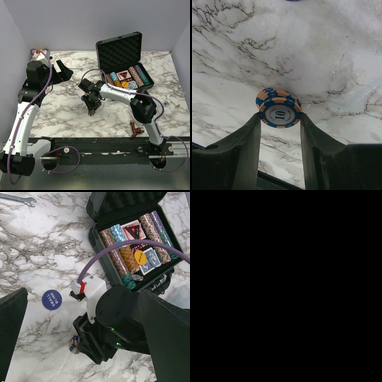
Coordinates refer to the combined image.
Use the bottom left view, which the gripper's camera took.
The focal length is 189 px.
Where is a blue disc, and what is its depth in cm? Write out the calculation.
Pixel: (51, 299)
Endpoints: (44, 307), (58, 292)
Span in the image = sqrt((58 - 44)^2 + (307 - 292)^2) = 21 px
Real span ≈ 4.7 cm
Distance = focal length * real span / span in the image = 189 * 4.7 / 21 = 42.3 cm
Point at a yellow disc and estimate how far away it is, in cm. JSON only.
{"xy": [140, 256], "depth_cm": 58.0}
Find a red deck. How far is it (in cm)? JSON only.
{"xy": [125, 227], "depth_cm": 58.0}
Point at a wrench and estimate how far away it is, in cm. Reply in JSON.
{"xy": [0, 195], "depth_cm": 43.8}
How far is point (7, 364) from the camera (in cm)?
11.6
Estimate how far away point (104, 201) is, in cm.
46.6
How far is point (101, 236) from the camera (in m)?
0.512
